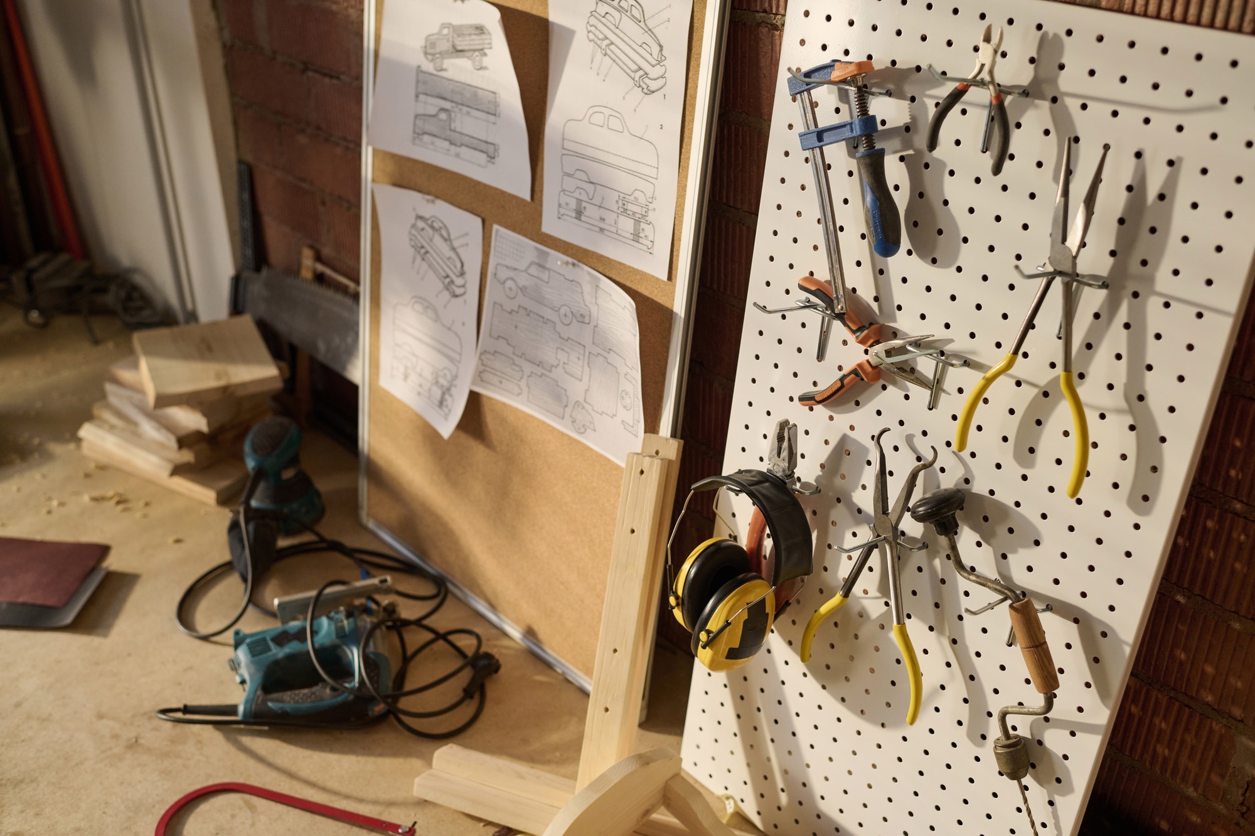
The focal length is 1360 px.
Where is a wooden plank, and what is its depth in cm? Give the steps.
Position in the image: (624, 621)
Endpoints: (586, 784), (649, 456)
Size in the image = √((649 - 586)² + (784 - 456)²) = 334 px
Real size ≈ 30.5 cm
Distance from the camera = focal length · real size / size in the image = 1360 · 30.5 / 334 = 124.2 cm
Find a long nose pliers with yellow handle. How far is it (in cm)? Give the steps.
Position in the image: (1067, 293)
Endpoints: (1069, 140), (1069, 496)
Size in the image = 496 - 140 = 356 px
Real size ≈ 25.0 cm
Distance from the camera = focal length · real size / size in the image = 1360 · 25.0 / 356 = 95.5 cm
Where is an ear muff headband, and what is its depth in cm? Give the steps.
Position in the image: (775, 517)
Endpoints: (736, 471), (809, 572)
Size in the image = √((809 - 736)² + (572 - 471)²) = 125 px
Real size ≈ 10.4 cm
Distance from the camera = focal length · real size / size in the image = 1360 · 10.4 / 125 = 113.2 cm
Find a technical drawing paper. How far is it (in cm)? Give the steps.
Position in the image: (427, 301)
Endpoints: (419, 194), (444, 437)
Size in the image = √((444 - 419)² + (437 - 194)²) = 244 px
Real size ≈ 27.4 cm
Distance from the camera = focal length · real size / size in the image = 1360 · 27.4 / 244 = 152.7 cm
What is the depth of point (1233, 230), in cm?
90.4
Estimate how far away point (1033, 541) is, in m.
1.028
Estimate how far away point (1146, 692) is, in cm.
118.2
